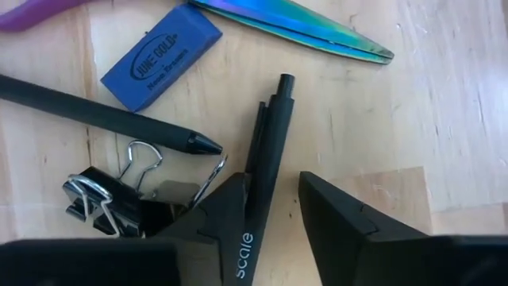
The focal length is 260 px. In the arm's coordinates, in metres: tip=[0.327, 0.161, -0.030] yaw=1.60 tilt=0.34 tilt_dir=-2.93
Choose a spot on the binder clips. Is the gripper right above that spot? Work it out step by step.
Binder clips: pixel (107, 199)
Going straight down, the gripper lands at: (278, 187)
Gap right in the picture: about -0.053 m
Gap up in the picture: about 0.002 m
Picture right, in the arm's axes = (cos(yaw), sin(yaw)) = (cos(1.60), sin(1.60)) = (-0.029, 1.000)
Picture up, in the arm's axes = (-sin(yaw), cos(yaw)) = (-1.000, -0.029)
Move = gap right * picture right + gap up * picture up = -0.053 * (-0.029, 1.000) + 0.002 * (-1.000, -0.029) = (0.000, -0.053) m
Target = tip + move = (0.327, 0.161) + (0.000, -0.053) = (0.327, 0.108) m
Length of the move = sqrt(0.000^2 + (-0.053)^2) = 0.053 m
Lined up (within 0.02 m)? 0.053 >= 0.02, so no
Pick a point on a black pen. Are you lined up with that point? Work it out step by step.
Black pen: pixel (266, 160)
Going straight down, the gripper lands at: (278, 187)
Gap right in the picture: about -0.005 m
Gap up in the picture: about 0.014 m
Picture right, in the arm's axes = (cos(yaw), sin(yaw)) = (cos(1.60), sin(1.60)) = (-0.029, 1.000)
Picture up, in the arm's axes = (-sin(yaw), cos(yaw)) = (-1.000, -0.029)
Move = gap right * picture right + gap up * picture up = -0.005 * (-0.029, 1.000) + 0.014 * (-1.000, -0.029) = (-0.014, -0.005) m
Target = tip + move = (0.327, 0.161) + (-0.014, -0.005) = (0.313, 0.156) m
Length of the move = sqrt((-0.014)^2 + (-0.005)^2) = 0.015 m
Lined up (within 0.02 m)? 0.015 < 0.02, so yes
